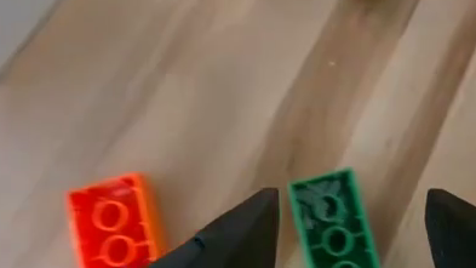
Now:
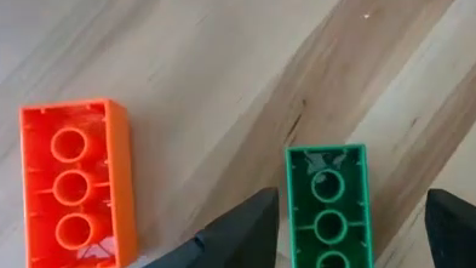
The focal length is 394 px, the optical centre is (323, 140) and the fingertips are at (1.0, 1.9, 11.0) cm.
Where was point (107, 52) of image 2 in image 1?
[125, 136]
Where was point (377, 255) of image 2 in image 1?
[382, 258]
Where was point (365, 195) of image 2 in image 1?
[360, 210]
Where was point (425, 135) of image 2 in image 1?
[401, 151]
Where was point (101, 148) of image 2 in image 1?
[135, 214]
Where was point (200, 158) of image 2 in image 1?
[217, 207]
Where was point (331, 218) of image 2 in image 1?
[337, 234]
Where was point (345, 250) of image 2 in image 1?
[354, 258]
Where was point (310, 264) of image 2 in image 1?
out of view
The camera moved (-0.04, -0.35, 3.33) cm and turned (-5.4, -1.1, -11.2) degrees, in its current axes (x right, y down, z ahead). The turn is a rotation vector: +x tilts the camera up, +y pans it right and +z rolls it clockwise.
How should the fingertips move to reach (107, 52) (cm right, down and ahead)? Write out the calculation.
Match in image 1: (125, 136)
Lens distortion: small
Without the rotation = (125, 136) rotated by (5.4, 1.1, 11.2) degrees = (141, 61)
Disparity in x = 141 - 107 = 34 px
Pixels from centre = 141 - 323 = -182 px
Depth = (focal length * move right - pixels from centre * move ahead) / disparity = (394 * (-0.04) - (-182) * 3.33) / 34 = (-15.76 - (-606.06)) / 34 = 590.3 / 34 = 17.4 cm
Right of the camera ~ -9.7 cm
Down from the camera ~ -3.9 cm
From the fingertips = (right, down, depth) - fingertips = (-9.7, -3.9, 17.4) - (1.0, 1.9, 11.0) = (-10.7, -5.8, 6.4) cm
Between the fingers? no
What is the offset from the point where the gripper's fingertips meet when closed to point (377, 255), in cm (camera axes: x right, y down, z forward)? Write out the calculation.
Match in image 1: (382, 258)
Lens distortion: small
Without the rotation = (382, 258) rotated by (5.4, 1.1, 11.2) degrees = (368, 229)
Disparity in y = 229 - 255 = -26 px
Pixels from centre = 229 - 140 = 89 px
Depth = (focal length * move down - pixels from centre * move ahead) / disparity = (394 * (-0.35) - 89 * 3.33) / (-26) = (-137.9 - 296.37) / (-26) = -434.27 / (-26) = 16.7 cm
Right of the camera = (x - centre x) * depth / focal length = (377 - 323) * 16.7 / 394 = 2.3 cm
Down from the camera = (y - centre y) * depth / focal length = (255 - 140) * 16.7 / 394 = 4.9 cm
From the fingertips = (right, down, depth) - fingertips = (2.3, 4.9, 16.7) - (1.0, 1.9, 11.0) = (1.3, 3.0, 5.7) cm
Between the fingers? no
